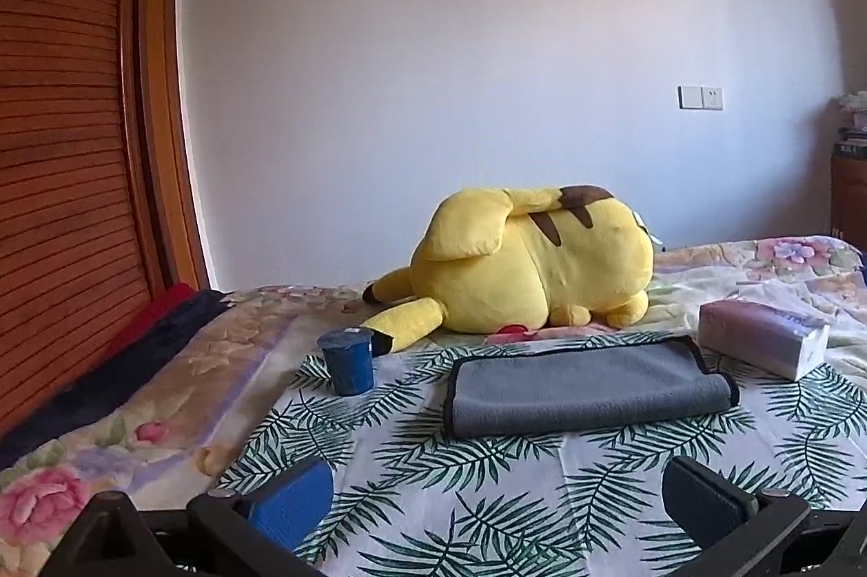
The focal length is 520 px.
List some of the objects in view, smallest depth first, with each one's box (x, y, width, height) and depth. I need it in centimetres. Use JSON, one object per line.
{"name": "purple tissue pack", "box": [697, 300, 132, 81], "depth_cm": 48.9}
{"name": "gray towel", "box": [444, 337, 294, 102], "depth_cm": 50.6}
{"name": "blue cup", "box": [317, 327, 57, 69], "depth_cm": 53.2}
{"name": "yellow plush toy", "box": [364, 186, 289, 167], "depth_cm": 70.4}
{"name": "white light switch", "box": [702, 87, 22, 23], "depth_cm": 150.0}
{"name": "white light switch", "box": [680, 86, 24, 23], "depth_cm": 150.5}

